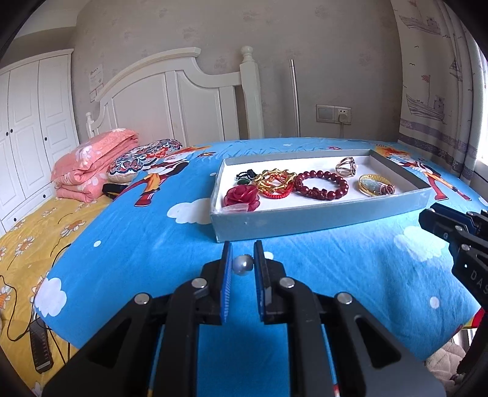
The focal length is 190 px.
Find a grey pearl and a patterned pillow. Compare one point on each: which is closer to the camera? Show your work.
Grey pearl: pixel (243, 265), depth ≈ 11.7 cm
Patterned pillow: pixel (143, 155), depth ≈ 65.9 cm
Compare the depths: 11.7 < 65.9
Closer: grey pearl
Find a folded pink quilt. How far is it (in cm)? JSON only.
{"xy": [91, 165], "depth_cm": 74.4}
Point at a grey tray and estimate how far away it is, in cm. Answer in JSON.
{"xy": [320, 220], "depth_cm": 17.0}
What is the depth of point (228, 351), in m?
0.089
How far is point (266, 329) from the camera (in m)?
0.101
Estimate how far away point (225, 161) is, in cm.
31.2
